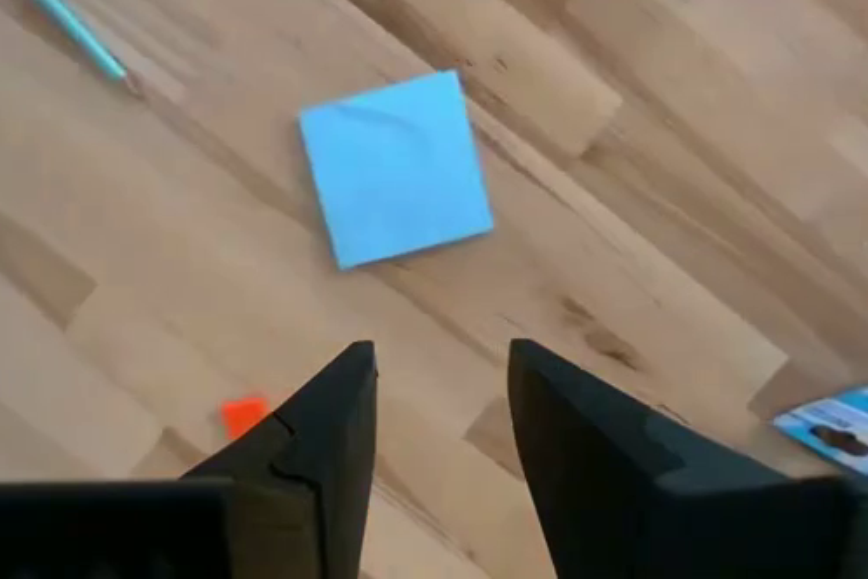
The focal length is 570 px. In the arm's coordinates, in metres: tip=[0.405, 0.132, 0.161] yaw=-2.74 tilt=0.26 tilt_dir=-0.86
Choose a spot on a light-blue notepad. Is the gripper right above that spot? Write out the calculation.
Light-blue notepad: at (398, 168)
Spot straight below the gripper: (444, 267)
Offset right in the image ≈ -0.022 m
Offset up in the image ≈ 0.047 m
Image right, in the arm's axes = (cos(yaw), sin(yaw)) = (cos(-2.74), sin(-2.74)) = (-0.920, -0.391)
Image up, in the arm's axes = (-sin(yaw), cos(yaw)) = (0.391, -0.920)
Move = offset right × image right + offset up × image up = -0.022 × (-0.920, -0.391) + 0.047 × (0.391, -0.920) = (0.039, -0.035) m
Target = tip + move = (0.405, 0.132) + (0.039, -0.035) = (0.444, 0.097) m
Length of the move = √(0.039² + (-0.035)²) = 0.052 m
Lined up (within 0.02 m)? 0.052 ≥ 0.02, so no
